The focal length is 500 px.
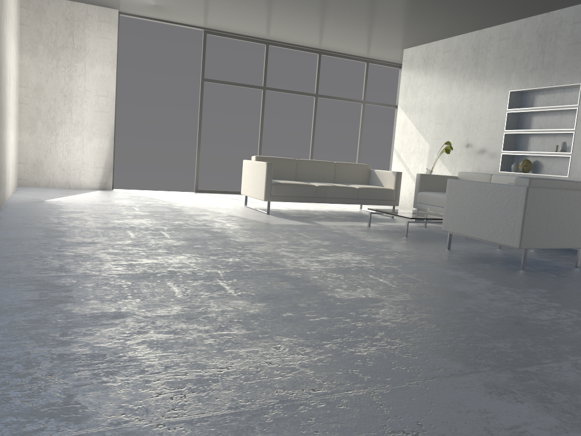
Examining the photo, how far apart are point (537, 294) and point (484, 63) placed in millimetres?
4454

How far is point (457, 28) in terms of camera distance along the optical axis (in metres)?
6.54

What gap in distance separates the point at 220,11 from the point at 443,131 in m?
3.48

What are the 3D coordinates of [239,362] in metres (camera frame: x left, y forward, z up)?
(0.17, 1.62, -0.47)

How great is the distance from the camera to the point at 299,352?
5.72 ft

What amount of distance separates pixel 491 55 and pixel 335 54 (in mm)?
2954

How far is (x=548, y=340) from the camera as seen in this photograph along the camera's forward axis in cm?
208

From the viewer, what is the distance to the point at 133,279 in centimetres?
253

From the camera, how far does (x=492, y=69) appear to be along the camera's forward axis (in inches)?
250

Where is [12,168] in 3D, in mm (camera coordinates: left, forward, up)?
(3248, 5885, 574)

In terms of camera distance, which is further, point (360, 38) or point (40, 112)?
point (360, 38)

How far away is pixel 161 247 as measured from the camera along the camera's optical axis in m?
3.39

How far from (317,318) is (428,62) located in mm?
6282

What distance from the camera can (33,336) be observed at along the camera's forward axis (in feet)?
5.57

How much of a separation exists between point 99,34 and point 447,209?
5356 millimetres

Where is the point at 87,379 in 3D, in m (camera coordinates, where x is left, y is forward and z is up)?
(0.57, 1.43, -0.46)

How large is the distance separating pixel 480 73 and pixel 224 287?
5.37 meters

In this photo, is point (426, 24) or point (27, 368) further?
point (426, 24)

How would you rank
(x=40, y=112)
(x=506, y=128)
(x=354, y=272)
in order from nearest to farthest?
(x=354, y=272)
(x=506, y=128)
(x=40, y=112)

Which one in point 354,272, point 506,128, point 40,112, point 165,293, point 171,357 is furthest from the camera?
point 40,112

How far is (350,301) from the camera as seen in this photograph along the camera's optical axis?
2.43 m

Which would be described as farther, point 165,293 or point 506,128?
point 506,128

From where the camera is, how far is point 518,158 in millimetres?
6217
